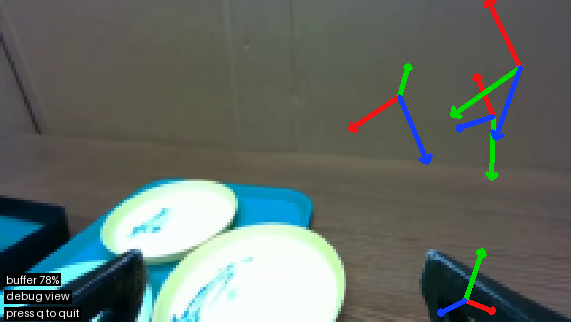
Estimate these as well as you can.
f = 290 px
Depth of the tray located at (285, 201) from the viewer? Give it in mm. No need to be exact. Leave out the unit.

462

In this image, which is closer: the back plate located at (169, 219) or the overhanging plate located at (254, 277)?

overhanging plate

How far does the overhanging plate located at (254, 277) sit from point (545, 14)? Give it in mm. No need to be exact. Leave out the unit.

564

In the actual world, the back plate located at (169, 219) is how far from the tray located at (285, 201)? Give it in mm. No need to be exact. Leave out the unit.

177

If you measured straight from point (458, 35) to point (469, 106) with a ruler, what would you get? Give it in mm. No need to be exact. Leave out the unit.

125

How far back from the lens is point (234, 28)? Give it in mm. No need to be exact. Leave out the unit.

585

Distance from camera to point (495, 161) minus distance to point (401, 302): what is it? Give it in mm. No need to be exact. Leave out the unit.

249

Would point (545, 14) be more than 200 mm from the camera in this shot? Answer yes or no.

yes

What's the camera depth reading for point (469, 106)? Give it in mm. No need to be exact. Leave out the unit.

515

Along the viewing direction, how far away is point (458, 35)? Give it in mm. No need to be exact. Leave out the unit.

477

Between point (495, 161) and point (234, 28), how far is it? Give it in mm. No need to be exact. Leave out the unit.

566

